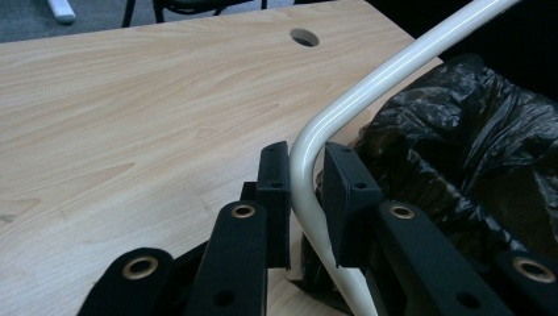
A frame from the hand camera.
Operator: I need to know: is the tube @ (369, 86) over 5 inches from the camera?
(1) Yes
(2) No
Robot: (2)
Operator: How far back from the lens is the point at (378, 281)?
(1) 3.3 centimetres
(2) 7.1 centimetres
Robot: (2)
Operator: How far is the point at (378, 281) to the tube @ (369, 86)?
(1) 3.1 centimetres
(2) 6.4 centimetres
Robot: (2)
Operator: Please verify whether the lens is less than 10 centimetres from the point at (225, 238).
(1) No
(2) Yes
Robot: (2)
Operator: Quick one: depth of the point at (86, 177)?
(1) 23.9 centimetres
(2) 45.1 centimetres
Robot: (1)
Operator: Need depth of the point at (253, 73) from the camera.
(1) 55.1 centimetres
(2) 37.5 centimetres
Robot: (2)
